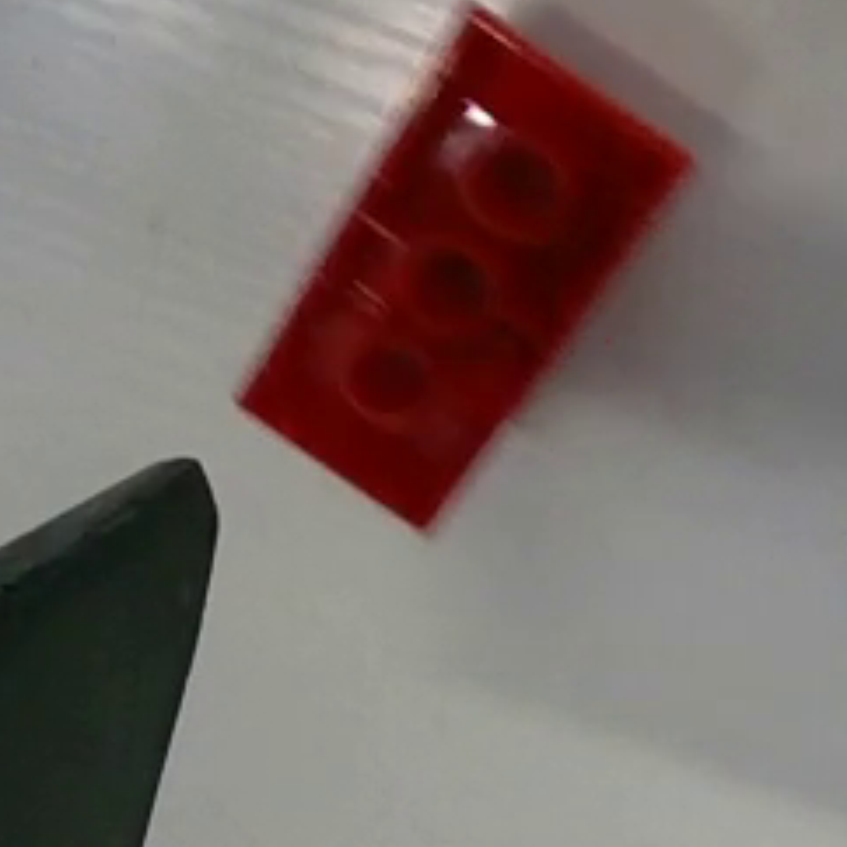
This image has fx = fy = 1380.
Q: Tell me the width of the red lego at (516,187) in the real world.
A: 3.0 cm
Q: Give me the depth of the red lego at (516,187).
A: 16.1 cm
